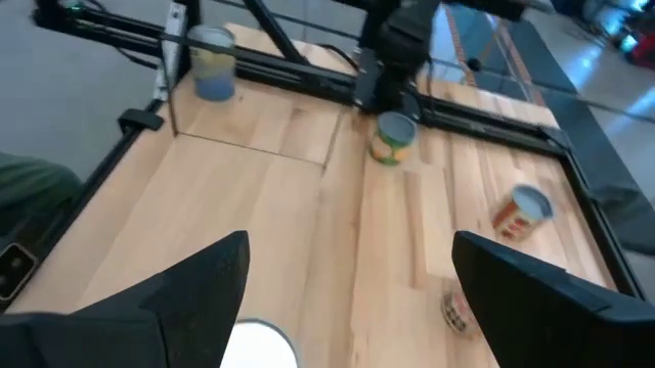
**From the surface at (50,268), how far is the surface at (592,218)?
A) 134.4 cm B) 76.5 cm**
B)

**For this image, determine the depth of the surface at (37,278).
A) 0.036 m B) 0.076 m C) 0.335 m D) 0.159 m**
C)

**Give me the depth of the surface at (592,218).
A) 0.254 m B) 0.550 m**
B)

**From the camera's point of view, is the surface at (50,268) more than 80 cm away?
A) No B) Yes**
A)

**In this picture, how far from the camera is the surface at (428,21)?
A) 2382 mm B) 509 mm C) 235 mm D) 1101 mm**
B)

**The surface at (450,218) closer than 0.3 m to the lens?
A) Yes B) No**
B)

